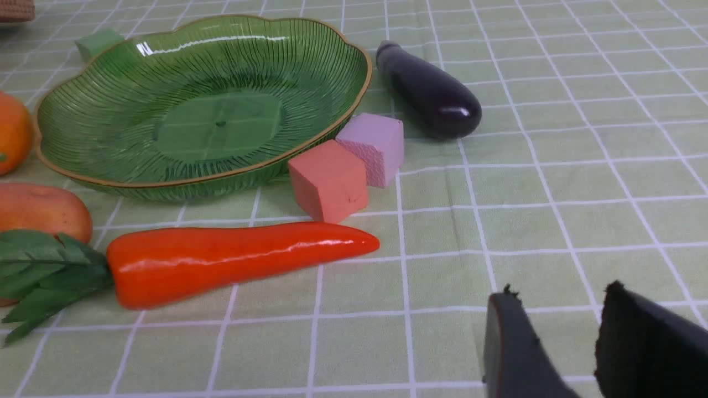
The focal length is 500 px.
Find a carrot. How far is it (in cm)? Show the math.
Position in the image: (170, 263)
Opposite edges: (113, 277), (329, 223)
Apparent size = √((329 - 113)² + (277 - 223)²) = 223 px
Actual size ≈ 11.5 cm
Distance from the camera = focal length · actual size / apparent size = 500 · 11.5 / 223 = 25.8 cm
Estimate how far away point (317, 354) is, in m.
0.249
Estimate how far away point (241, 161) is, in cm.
36.9
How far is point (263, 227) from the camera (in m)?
0.282
